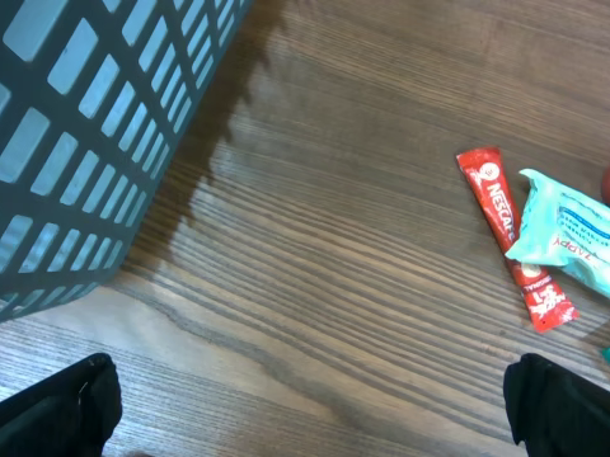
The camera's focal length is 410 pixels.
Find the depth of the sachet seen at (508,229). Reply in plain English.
The camera is separated from the sachet seen at (508,229) by 321 mm.
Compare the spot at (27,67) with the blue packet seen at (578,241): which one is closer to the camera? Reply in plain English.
For the spot at (27,67) versus the blue packet seen at (578,241), closer to the camera is the spot at (27,67).
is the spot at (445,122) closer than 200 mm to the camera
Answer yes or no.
no
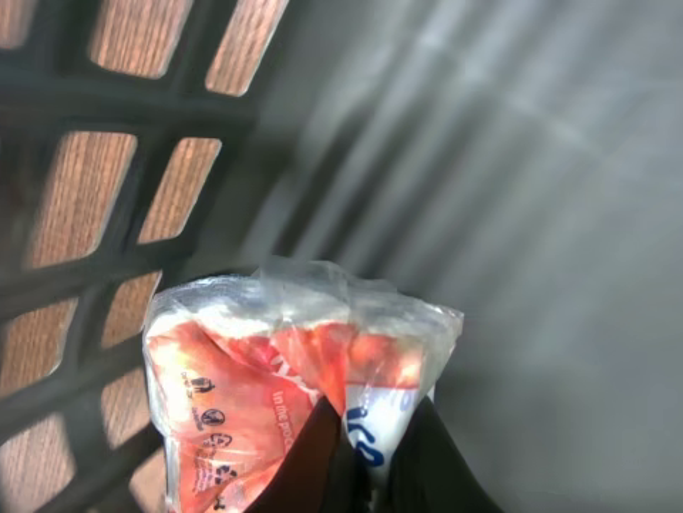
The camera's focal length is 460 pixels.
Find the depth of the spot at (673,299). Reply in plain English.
The camera is separated from the spot at (673,299) by 96 mm.
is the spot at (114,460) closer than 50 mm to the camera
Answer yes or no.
no
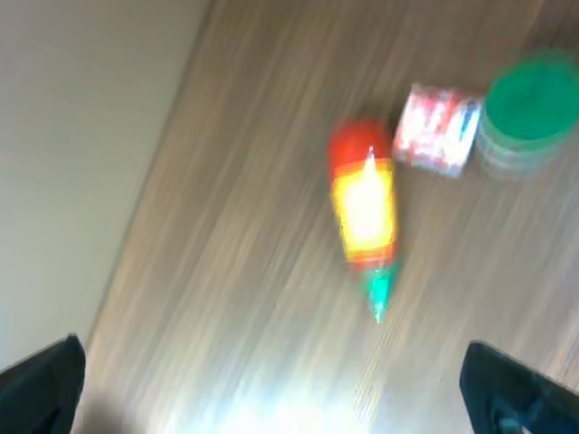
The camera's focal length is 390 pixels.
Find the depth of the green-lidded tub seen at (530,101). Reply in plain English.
The camera is separated from the green-lidded tub seen at (530,101) by 307 mm.
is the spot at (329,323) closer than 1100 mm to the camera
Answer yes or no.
yes
